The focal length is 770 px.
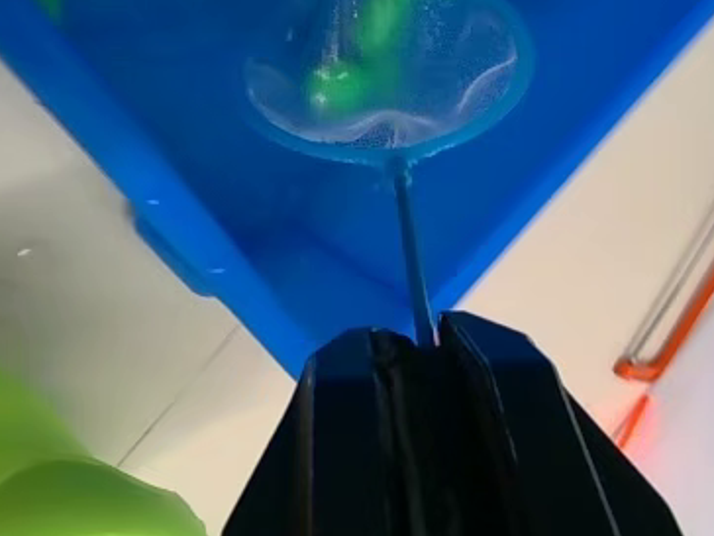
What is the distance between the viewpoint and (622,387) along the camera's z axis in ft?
1.737

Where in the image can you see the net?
[389, 55]

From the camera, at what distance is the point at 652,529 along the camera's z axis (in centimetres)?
6.0

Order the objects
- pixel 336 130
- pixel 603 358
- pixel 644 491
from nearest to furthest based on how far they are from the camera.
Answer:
1. pixel 644 491
2. pixel 336 130
3. pixel 603 358

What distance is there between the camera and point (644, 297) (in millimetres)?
488

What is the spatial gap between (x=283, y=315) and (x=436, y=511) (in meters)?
0.124

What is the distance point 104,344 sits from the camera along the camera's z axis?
0.766 ft

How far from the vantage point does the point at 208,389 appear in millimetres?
272

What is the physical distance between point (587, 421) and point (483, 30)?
0.142m

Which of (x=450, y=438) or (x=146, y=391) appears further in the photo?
(x=146, y=391)

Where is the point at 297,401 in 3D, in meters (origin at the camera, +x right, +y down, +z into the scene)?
(-0.006, 0.013, 0.072)

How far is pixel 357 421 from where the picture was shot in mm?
67

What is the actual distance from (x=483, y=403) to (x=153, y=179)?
10.1 cm

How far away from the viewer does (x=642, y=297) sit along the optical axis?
0.486 meters

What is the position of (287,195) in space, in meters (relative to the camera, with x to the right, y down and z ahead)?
(-0.021, -0.022, 0.235)

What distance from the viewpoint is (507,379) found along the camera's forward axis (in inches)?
2.77

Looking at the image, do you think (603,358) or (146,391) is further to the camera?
(603,358)

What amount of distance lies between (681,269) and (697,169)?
7.8cm
